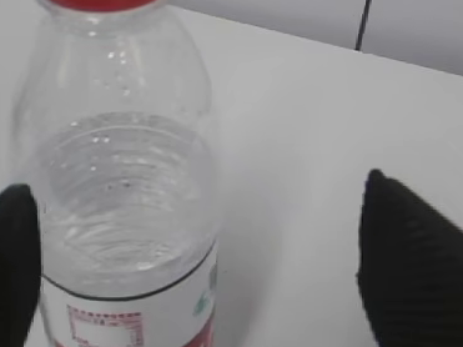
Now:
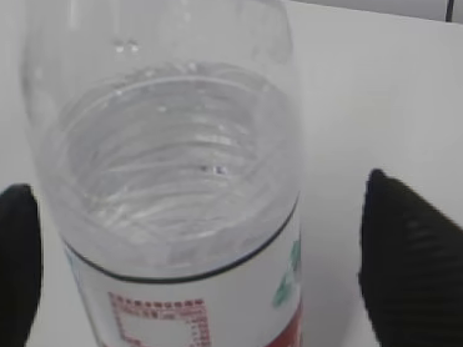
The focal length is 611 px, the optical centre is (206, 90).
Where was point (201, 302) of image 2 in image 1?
[139, 314]
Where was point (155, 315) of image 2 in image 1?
[102, 322]
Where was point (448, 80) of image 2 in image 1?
[352, 105]
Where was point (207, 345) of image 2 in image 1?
[141, 344]
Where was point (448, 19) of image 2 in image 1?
[357, 47]
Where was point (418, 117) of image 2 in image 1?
[324, 138]
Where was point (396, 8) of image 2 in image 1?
[314, 33]
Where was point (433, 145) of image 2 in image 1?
[334, 164]
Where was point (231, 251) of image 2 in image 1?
[164, 278]
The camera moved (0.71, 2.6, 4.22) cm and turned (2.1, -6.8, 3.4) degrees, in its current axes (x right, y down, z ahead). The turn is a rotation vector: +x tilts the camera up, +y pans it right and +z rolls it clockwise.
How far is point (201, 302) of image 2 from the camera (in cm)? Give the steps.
Same point in image 1: (139, 314)
Lens distortion: small
With the camera's turn undone = (139, 314) rotated by (-2.1, 6.8, -3.4) degrees = (225, 340)
Parallax in y = 340 − 302 = 38 px
Pixels from centre = 340 − 90 = 250 px
Depth = (focal length × move down − pixels from centre × move ahead) ÷ parallax = (611 × 2.6 − 250 × 4.22) ÷ 38 = (1588.6 − 1055) ÷ 38 = 533.6 ÷ 38 = 14.0 cm
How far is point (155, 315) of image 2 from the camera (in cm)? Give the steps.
Same point in image 1: (102, 322)
Lens distortion: small
With the camera's turn undone = (102, 322) rotated by (-2.1, 6.8, -3.4) degrees = (189, 349)
Parallax in x = 189 − 155 = 34 px
Pixels from centre = 189 − 206 = -17 px
Depth = (focal length × move right − pixels from centre × move ahead) ÷ parallax = (611 × 0.71 − (-17) × 4.22) ÷ 34 = (433.81 − (-71.74)) ÷ 34 = 505.55 ÷ 34 = 14.9 cm
